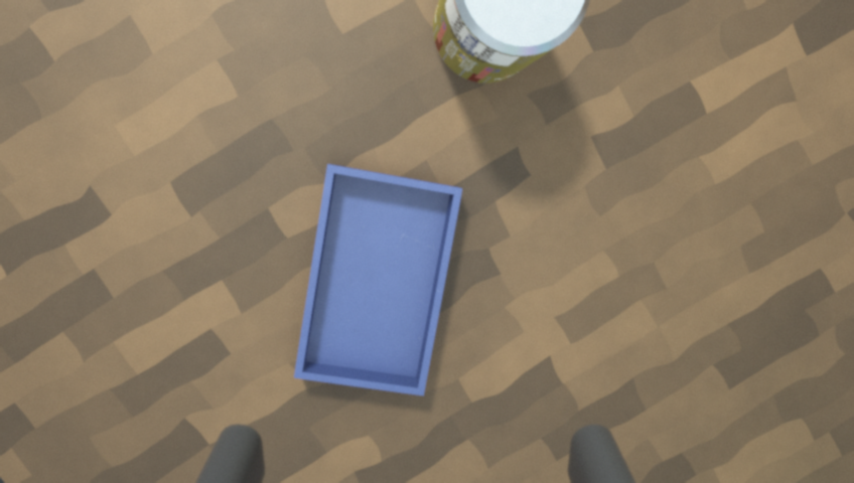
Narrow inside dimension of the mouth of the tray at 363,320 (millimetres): 82
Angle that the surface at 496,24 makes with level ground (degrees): 0
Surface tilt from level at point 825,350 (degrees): 0
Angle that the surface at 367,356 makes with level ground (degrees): 0
